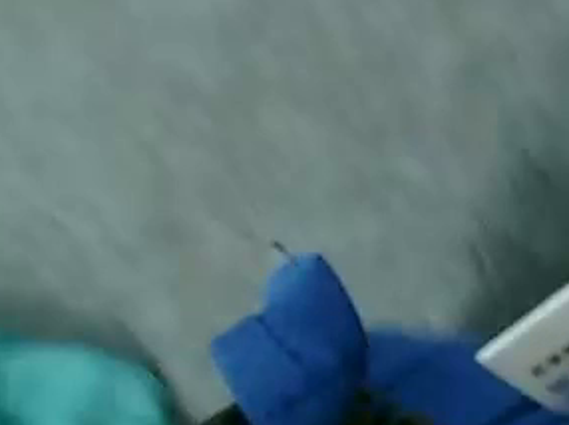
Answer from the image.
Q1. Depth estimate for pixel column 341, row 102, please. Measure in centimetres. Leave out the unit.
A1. 35.7

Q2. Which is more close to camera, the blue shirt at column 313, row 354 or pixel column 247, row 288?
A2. blue shirt at column 313, row 354

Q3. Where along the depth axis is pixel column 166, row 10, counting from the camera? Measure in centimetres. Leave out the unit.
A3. 42.2

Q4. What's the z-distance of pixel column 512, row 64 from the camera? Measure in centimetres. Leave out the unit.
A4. 33.0

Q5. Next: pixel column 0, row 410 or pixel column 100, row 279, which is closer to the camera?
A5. pixel column 0, row 410

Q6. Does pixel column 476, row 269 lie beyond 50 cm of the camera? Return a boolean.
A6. false

